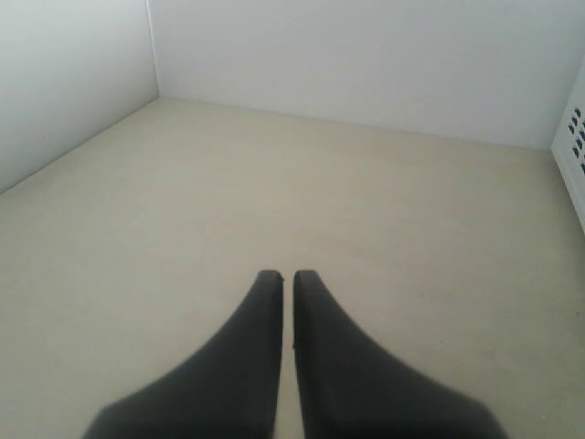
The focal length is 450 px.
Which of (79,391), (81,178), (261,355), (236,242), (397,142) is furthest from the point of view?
(397,142)

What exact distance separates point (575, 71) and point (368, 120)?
0.25 metres

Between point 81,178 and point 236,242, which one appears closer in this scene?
point 236,242

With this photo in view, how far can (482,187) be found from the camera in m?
0.53

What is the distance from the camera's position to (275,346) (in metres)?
0.08

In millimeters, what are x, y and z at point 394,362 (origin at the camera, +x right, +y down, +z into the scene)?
(16, 25, 69)

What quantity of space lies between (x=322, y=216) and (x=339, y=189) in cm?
5.9

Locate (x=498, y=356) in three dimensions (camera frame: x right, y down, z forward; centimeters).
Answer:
(14.9, 11.3, 32.6)

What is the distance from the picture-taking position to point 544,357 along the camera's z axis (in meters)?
0.33

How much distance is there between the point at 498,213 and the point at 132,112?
1.693 ft

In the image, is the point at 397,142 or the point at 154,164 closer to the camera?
the point at 154,164

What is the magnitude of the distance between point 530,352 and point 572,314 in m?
0.07

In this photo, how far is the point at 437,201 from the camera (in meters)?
0.50

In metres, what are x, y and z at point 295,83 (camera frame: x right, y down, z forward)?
(0.007, -0.166, 0.647)

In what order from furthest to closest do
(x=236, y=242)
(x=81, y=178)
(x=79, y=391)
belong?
(x=81, y=178) > (x=236, y=242) > (x=79, y=391)

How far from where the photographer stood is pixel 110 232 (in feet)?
1.41

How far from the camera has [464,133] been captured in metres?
0.62

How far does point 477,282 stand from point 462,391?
0.380ft

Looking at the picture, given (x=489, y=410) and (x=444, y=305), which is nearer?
(x=489, y=410)

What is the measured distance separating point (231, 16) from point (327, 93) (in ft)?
0.55

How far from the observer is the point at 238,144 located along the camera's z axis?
1.979ft

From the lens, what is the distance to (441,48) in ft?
1.86

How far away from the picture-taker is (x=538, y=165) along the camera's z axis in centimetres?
57.7
